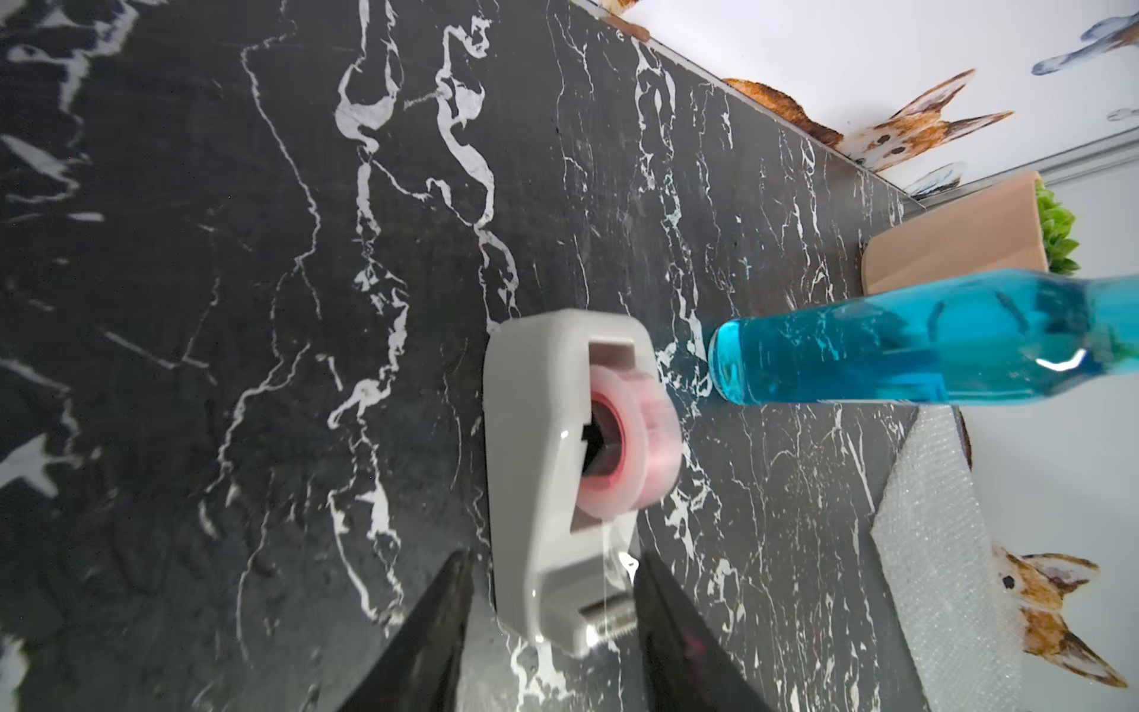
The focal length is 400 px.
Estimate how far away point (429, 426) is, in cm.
15.4
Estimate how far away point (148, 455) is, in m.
0.110
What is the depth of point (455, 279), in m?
0.166
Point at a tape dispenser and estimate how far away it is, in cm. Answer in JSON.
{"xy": [535, 432], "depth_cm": 13.7}
